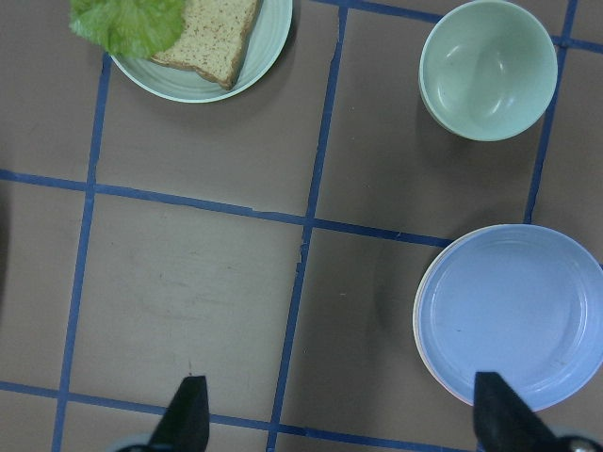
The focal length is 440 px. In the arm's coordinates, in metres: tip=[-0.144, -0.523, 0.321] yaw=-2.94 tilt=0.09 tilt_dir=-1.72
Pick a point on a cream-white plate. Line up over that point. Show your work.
Cream-white plate: at (176, 85)
Going straight down, the gripper lands at: (308, 271)
Gap right in the image ≈ -0.136 m
Gap up in the image ≈ 0.204 m
Image right, in the arm's axes = (cos(yaw), sin(yaw)) = (cos(-2.94), sin(-2.94)) = (-0.980, -0.200)
Image up, in the arm's axes = (-sin(yaw), cos(yaw)) = (0.200, -0.980)
Move = gap right × image right + gap up × image up = -0.136 × (-0.980, -0.200) + 0.204 × (0.200, -0.980) = (0.174, -0.173) m
New position = tip + move = (-0.144, -0.523) + (0.174, -0.173) = (0.030, -0.696) m
Length of the move = √(0.174² + (-0.173)²) = 0.245 m
Lined up before the move (within 0.02 m)? 0.245 ≥ 0.02, so no
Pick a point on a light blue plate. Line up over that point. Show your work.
Light blue plate: at (510, 300)
Going straight down, the gripper lands at: (308, 271)
Gap right in the image ≈ 0.226 m
Gap up in the image ≈ -0.039 m
Image right, in the arm's axes = (cos(yaw), sin(yaw)) = (cos(-2.94), sin(-2.94)) = (-0.980, -0.200)
Image up, in the arm's axes = (-sin(yaw), cos(yaw)) = (0.200, -0.980)
Move = gap right × image right + gap up × image up = 0.226 × (-0.980, -0.200) + (-0.039) × (0.200, -0.980) = (-0.229, -0.007) m
New position = tip + move = (-0.144, -0.523) + (-0.229, -0.007) = (-0.373, -0.530) m
Length of the move = √((-0.229)² + (-0.007)²) = 0.229 m
Lined up before the move (within 0.02 m)? 0.229 ≥ 0.02, so no
